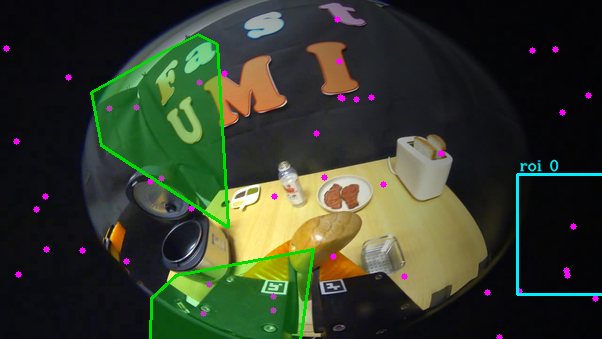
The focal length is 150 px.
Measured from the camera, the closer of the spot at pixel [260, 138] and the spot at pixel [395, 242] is the spot at pixel [395, 242].
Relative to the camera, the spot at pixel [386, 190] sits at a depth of 0.500 metres.
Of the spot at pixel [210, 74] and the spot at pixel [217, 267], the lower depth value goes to the spot at pixel [217, 267].
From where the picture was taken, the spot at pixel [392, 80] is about 0.467 metres away.
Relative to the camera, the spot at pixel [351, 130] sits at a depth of 0.645 metres.
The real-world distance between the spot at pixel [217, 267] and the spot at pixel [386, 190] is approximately 0.623 metres.
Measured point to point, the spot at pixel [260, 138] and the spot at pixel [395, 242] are 0.706 metres apart.
